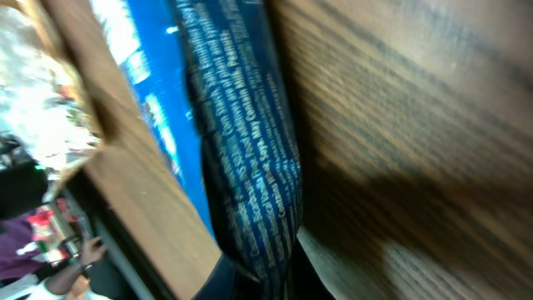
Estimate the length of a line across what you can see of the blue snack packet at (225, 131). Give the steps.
Actual size: about 3.6 cm
Endpoints: (166, 157), (286, 106)
Size in pixels = sqrt((286 - 166)^2 + (157 - 106)^2) = 130 px
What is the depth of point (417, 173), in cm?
7.2
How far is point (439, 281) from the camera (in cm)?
7.9
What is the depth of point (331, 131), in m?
0.084
